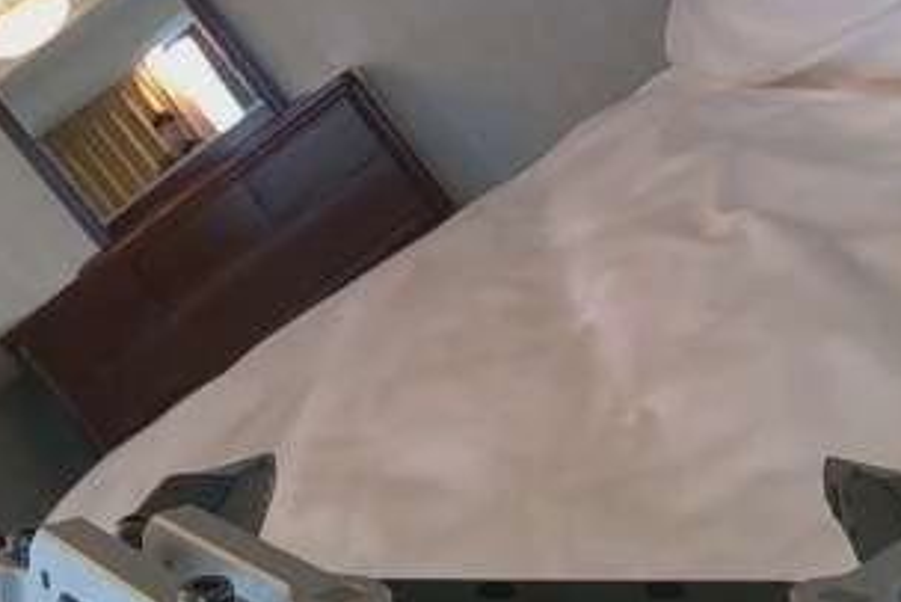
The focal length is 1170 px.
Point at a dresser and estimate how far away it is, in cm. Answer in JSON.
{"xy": [321, 191], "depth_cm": 300.3}
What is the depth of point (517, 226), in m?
1.157
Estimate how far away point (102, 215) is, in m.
3.386
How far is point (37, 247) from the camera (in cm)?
342.5
